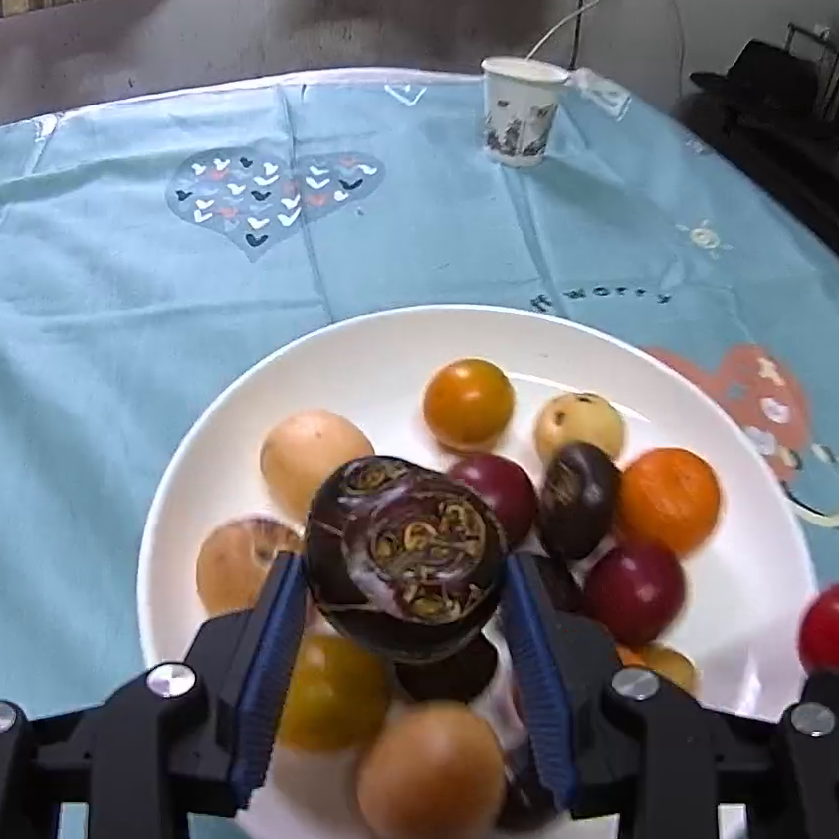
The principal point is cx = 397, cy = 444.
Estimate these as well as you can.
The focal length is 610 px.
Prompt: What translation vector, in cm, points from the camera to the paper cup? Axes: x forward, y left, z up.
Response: (43.2, -9.4, 25.3)

